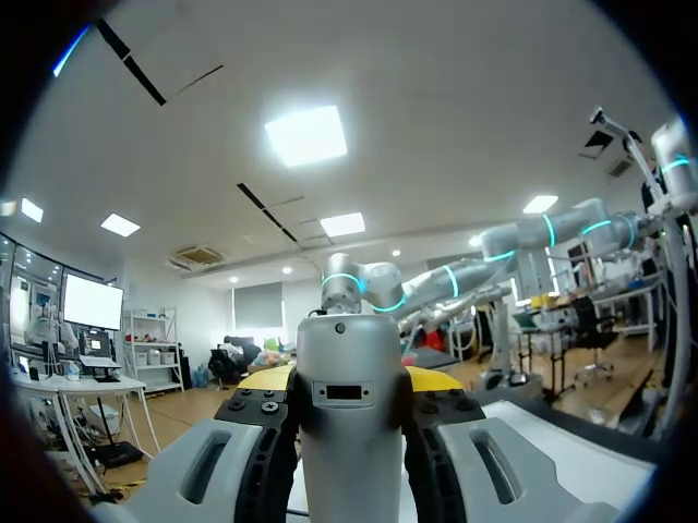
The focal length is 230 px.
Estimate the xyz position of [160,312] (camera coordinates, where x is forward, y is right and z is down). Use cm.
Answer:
(341.4, -394.0, 86.5)

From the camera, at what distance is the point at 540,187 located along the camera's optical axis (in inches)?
105.87

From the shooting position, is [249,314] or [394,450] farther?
[249,314]

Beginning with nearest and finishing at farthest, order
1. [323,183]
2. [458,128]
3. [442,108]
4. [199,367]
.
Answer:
[442,108], [458,128], [323,183], [199,367]

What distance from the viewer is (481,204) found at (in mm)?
3232

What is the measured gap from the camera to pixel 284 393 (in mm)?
76

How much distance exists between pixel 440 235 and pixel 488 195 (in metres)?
1.31

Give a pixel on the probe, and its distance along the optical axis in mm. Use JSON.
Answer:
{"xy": [349, 437], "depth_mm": 76}

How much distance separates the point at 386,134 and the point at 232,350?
195.98 inches

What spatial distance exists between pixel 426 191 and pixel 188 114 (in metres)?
2.83

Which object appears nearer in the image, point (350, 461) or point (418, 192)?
point (350, 461)

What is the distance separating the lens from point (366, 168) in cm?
230.2

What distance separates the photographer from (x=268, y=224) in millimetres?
3131

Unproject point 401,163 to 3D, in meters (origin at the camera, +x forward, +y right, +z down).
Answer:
(2.271, 0.510, -1.142)

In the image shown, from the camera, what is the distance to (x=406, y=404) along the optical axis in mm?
85

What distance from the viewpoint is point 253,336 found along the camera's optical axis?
4719mm

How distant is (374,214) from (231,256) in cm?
279.4

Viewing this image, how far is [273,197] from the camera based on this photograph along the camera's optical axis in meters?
2.52
